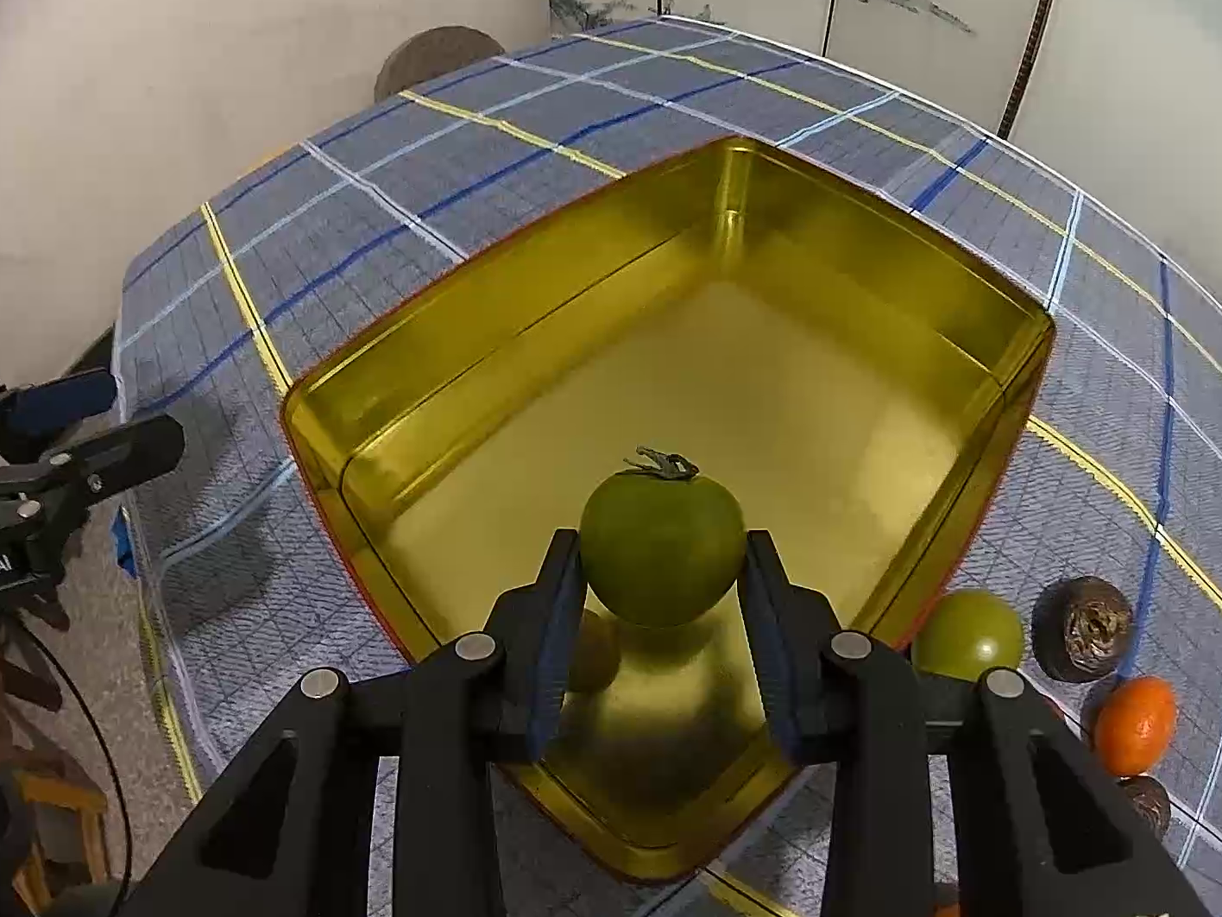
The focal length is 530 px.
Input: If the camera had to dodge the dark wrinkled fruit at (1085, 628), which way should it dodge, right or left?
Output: left
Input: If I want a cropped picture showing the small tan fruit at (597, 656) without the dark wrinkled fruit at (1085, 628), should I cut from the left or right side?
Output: right
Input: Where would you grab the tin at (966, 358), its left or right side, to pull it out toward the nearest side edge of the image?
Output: right
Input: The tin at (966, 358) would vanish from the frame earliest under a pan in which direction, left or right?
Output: left
